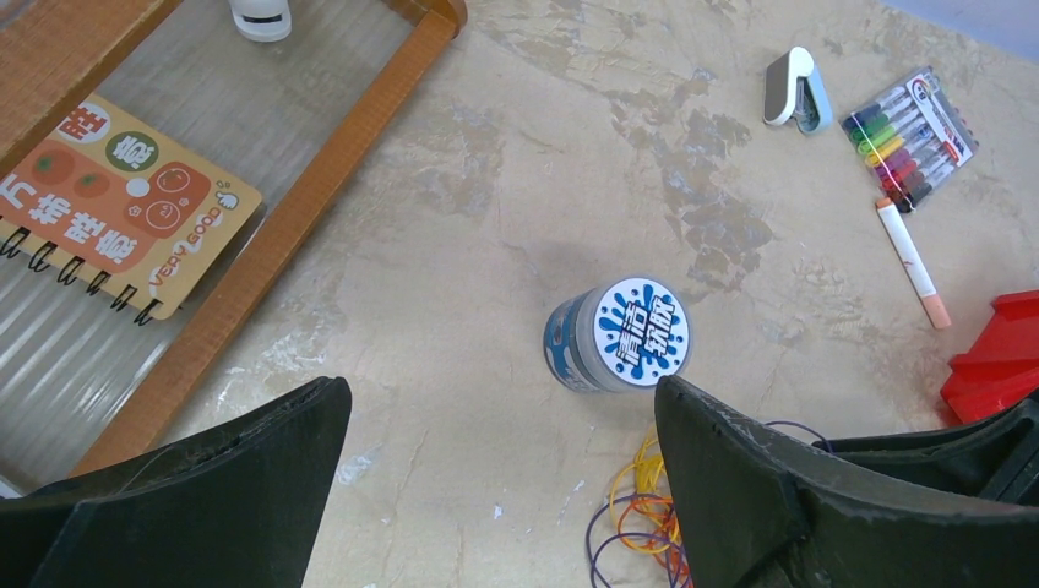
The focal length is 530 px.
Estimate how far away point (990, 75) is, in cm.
55.2
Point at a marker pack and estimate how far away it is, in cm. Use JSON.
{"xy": [910, 135], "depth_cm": 47.5}
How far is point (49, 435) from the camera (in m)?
0.24
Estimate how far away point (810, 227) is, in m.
0.43
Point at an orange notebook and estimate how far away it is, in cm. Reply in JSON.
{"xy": [124, 213], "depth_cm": 25.1}
